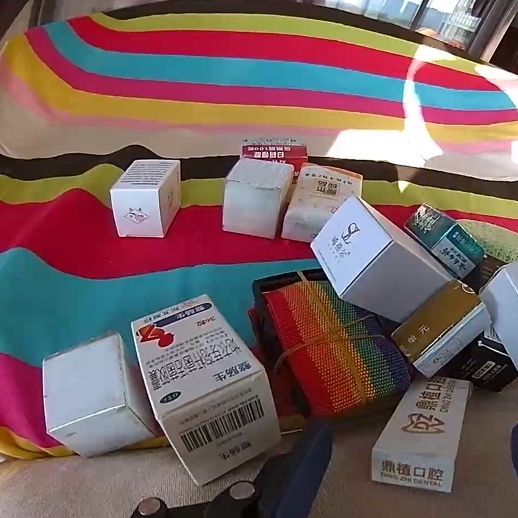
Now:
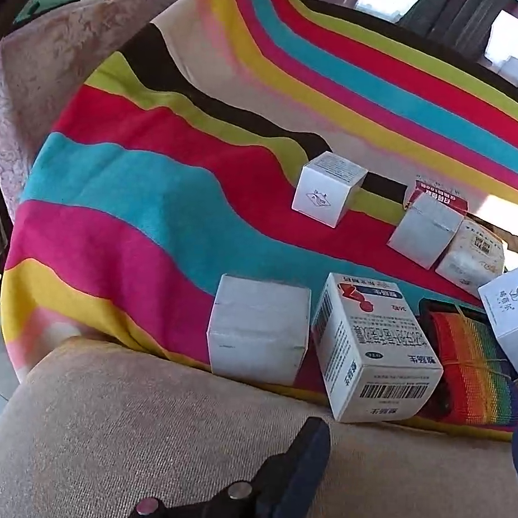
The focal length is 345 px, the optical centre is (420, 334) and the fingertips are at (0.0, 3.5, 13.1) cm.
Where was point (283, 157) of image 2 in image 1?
[96, 189]
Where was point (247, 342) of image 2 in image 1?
[80, 424]
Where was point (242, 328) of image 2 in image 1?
[70, 413]
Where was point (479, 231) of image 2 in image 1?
[322, 173]
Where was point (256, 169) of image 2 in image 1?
[71, 216]
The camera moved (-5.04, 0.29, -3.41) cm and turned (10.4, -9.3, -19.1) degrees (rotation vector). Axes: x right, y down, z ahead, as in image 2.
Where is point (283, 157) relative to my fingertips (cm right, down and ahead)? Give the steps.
In image 1: (96, 189)
Lens distortion: too large to triangulate
Estimated depth ≈ 23.4 cm
Right of the camera ≈ -11.0 cm
Down from the camera ≈ -14.2 cm
Offset = (right, down, depth) − fingertips = (-11.0, -14.2, 23.4) − (0.0, 3.5, 13.1) = (-11.0, -17.7, 10.3) cm
If I closed now, would that point be between the fingertips? no
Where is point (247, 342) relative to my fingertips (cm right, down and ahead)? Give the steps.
In image 1: (80, 424)
Lens distortion: too large to triangulate
Estimated depth ≈ 13.1 cm
Right of the camera ≈ -7.2 cm
Down from the camera ≈ 0.3 cm
Offset = (right, down, depth) − fingertips = (-7.2, 0.3, 13.1) − (0.0, 3.5, 13.1) = (-7.2, -3.2, 0.0) cm
If I closed now, would that point be between the fingertips? no
